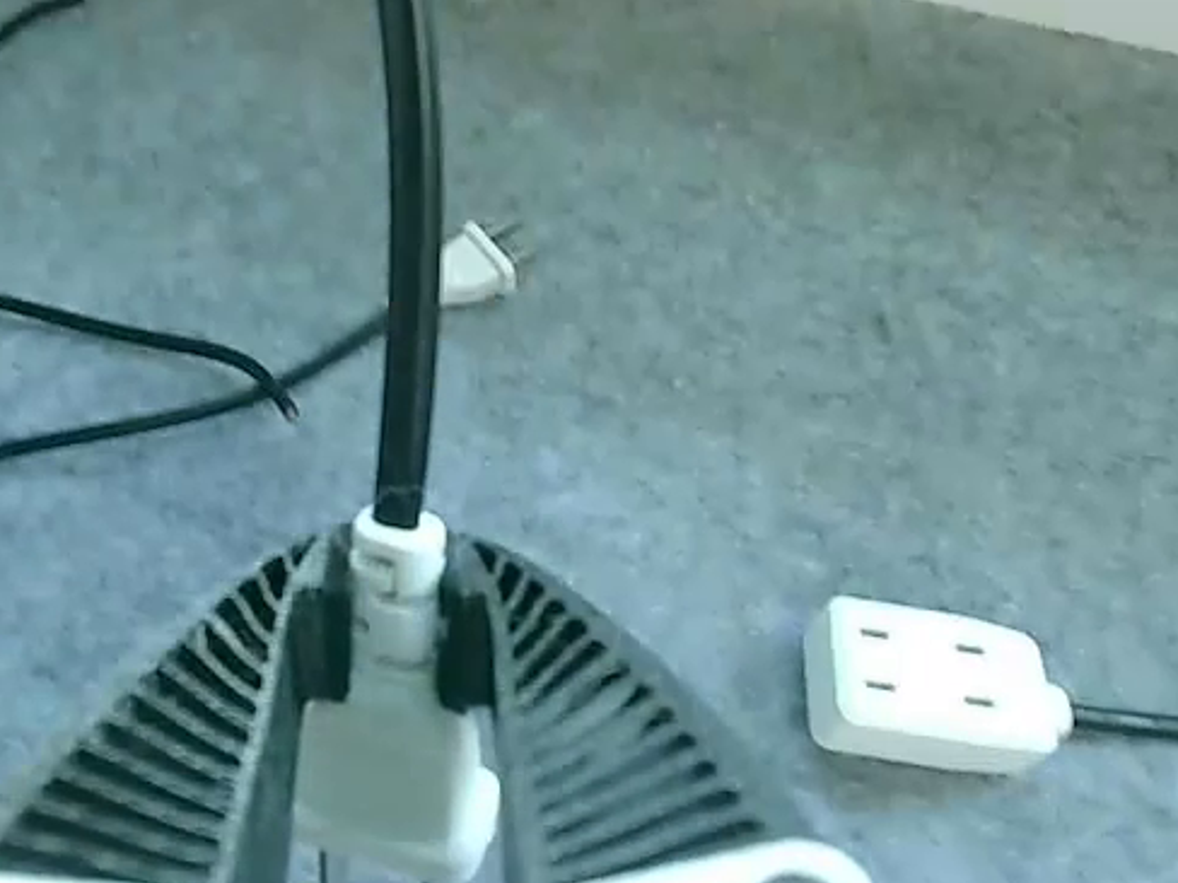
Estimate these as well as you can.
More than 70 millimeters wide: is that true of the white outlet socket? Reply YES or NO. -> NO
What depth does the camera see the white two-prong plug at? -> Looks like 127 millimeters.
